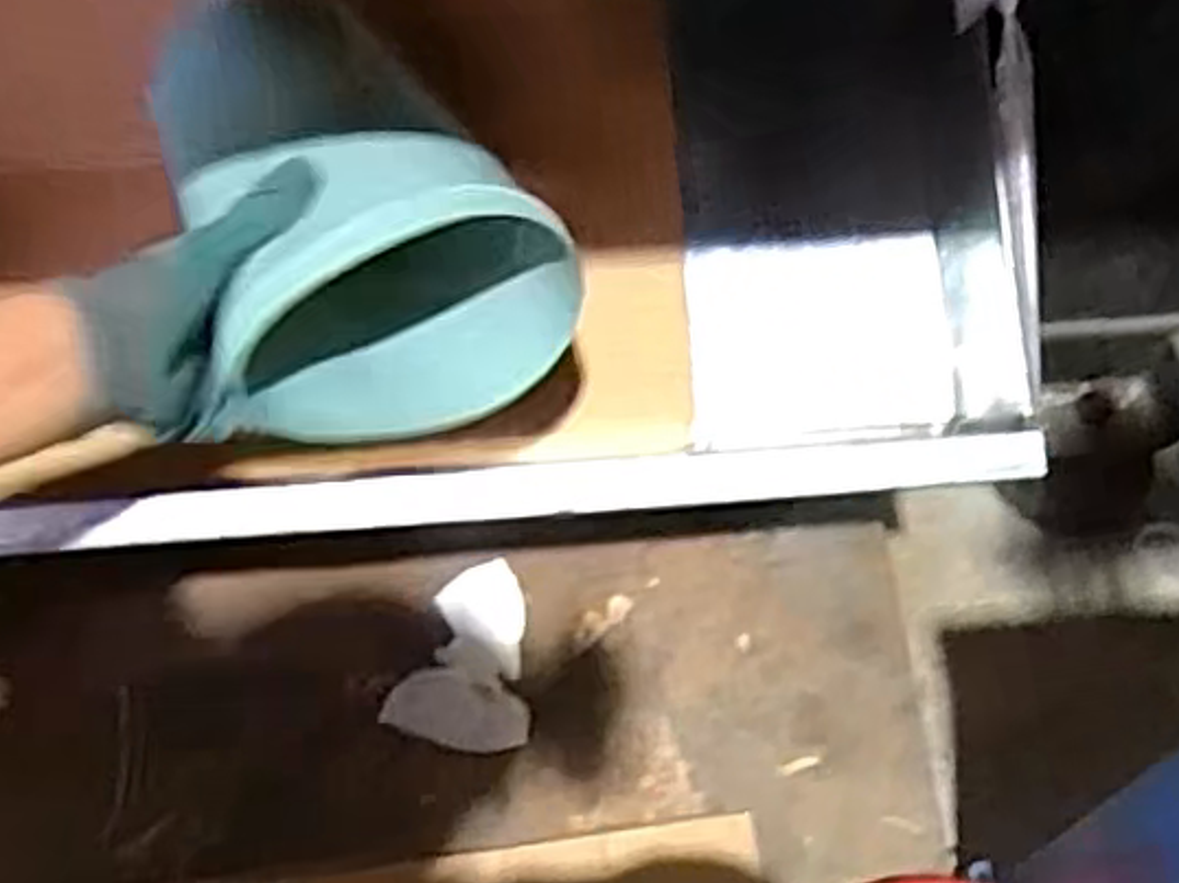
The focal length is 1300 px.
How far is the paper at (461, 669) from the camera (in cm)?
96.5
